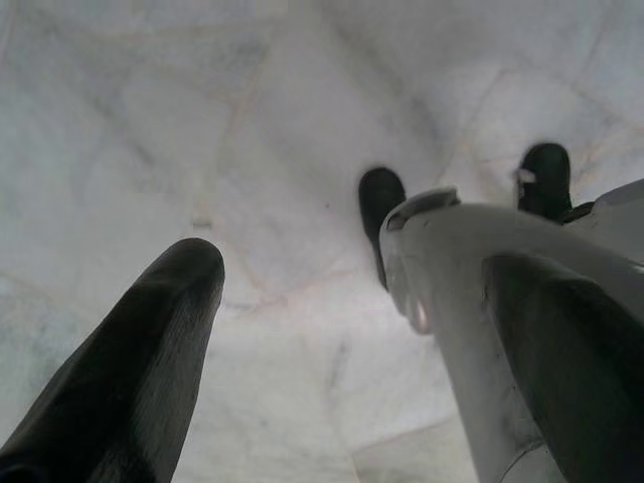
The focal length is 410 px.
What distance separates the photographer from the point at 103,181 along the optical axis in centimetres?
58.1

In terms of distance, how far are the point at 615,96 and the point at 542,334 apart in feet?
2.121

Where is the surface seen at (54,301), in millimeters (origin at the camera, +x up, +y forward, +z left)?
(-93, 623, 414)

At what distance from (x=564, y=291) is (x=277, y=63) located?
1.845ft

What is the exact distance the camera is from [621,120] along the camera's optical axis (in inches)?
22.63

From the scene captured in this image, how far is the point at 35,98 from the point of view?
1.890 feet

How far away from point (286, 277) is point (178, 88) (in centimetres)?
30.7

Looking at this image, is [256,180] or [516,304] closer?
[516,304]

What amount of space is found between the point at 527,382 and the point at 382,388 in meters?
0.601

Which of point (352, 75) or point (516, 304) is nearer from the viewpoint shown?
point (516, 304)

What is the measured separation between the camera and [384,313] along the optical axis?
2.041ft

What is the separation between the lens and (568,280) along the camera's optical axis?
7.8 centimetres

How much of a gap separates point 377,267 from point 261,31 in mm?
366

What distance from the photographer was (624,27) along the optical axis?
1.856 feet

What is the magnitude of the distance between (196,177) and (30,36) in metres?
0.293

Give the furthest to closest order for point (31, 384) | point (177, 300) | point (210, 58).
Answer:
point (31, 384) > point (210, 58) > point (177, 300)

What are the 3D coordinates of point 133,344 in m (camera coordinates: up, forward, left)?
(-0.016, 0.062, 0.029)

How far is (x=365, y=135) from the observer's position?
22.45 inches

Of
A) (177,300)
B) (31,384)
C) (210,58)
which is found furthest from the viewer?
(31,384)

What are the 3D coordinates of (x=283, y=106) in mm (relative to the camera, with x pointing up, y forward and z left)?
(188, 573, 59)

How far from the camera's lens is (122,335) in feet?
0.207

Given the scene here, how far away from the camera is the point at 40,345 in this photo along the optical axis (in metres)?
0.640
